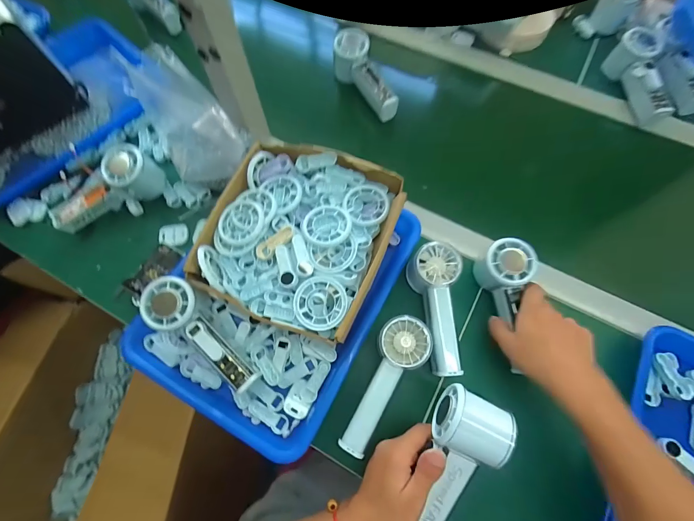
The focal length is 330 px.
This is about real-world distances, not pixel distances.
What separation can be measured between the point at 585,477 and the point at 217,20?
1.992 ft

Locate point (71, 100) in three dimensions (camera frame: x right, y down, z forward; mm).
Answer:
(-433, -251, 519)

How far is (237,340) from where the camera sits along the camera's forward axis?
403 millimetres

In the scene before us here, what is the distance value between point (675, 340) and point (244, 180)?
21.24 inches

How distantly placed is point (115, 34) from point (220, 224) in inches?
19.25

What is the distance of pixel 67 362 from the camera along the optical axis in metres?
0.68

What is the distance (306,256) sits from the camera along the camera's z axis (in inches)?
14.76

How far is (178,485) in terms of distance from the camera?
19.55 inches

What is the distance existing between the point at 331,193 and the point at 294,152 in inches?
2.87

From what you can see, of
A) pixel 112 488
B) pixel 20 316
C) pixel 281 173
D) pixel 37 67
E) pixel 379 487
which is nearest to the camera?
pixel 379 487

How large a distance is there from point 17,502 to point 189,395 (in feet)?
1.80

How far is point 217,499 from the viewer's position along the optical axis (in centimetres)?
50.5

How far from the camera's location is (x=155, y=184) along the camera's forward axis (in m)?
0.48

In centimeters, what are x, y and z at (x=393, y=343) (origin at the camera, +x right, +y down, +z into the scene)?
(5.1, 9.2, 36.7)

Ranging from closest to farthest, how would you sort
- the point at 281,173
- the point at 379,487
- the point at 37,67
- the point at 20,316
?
1. the point at 379,487
2. the point at 281,173
3. the point at 37,67
4. the point at 20,316

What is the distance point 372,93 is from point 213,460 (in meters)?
0.63

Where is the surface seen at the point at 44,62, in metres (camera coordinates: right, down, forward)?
(-0.429, -0.281, 0.466)

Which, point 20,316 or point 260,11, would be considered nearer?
point 260,11

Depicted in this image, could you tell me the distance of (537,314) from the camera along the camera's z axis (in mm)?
352

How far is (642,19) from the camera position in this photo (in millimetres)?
576

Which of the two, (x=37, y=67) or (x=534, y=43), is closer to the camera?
(x=37, y=67)

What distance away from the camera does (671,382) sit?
0.37 m

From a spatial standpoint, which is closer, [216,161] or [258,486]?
[216,161]
